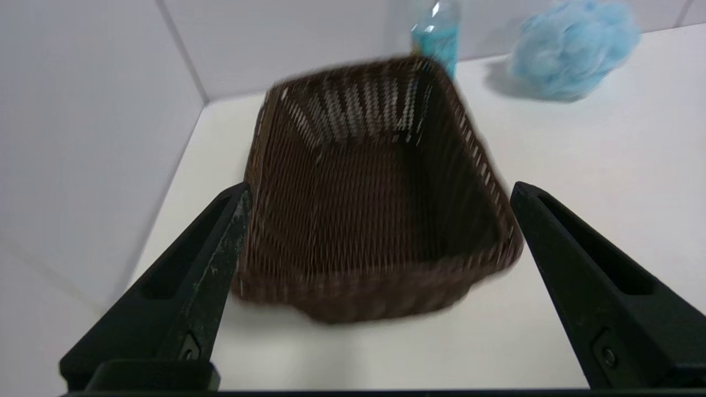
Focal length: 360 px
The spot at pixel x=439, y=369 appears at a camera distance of 0.273 meters.
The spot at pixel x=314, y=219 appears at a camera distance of 0.380 meters.
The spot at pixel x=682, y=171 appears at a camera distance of 0.371 meters.
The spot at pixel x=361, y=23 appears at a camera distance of 0.560 meters.
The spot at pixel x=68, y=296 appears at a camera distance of 0.308 meters.
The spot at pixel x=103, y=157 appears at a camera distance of 0.371 meters.
